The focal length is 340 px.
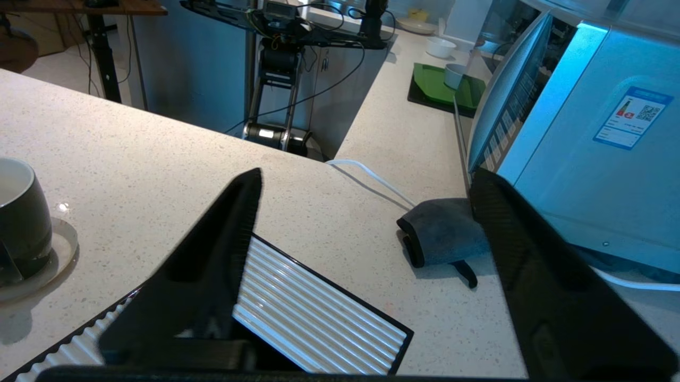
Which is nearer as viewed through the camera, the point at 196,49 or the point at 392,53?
the point at 392,53

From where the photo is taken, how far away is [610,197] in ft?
1.41

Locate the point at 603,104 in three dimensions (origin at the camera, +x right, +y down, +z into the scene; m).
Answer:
(0.293, -0.095, 0.377)

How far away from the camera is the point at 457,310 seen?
38.5 centimetres

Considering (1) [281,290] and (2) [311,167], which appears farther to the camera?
(2) [311,167]

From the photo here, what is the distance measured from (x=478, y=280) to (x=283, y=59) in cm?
109.9

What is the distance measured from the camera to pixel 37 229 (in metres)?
0.30

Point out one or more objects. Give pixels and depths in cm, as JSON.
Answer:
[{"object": "black cup", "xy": [18, 217], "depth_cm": 28.1}, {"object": "grey cloth", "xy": [441, 231], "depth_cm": 43.4}]

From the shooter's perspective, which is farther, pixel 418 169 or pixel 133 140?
pixel 418 169

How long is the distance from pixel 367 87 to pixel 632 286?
52.35 inches

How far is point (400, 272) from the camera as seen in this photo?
41.5 centimetres

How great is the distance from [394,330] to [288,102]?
130.6cm

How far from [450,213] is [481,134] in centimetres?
14.9

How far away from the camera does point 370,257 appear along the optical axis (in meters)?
0.42

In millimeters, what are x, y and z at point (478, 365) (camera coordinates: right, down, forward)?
(138, 175, 337)

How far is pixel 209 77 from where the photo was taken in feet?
5.51

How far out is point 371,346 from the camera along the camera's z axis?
17.5 cm

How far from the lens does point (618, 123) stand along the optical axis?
0.38 metres
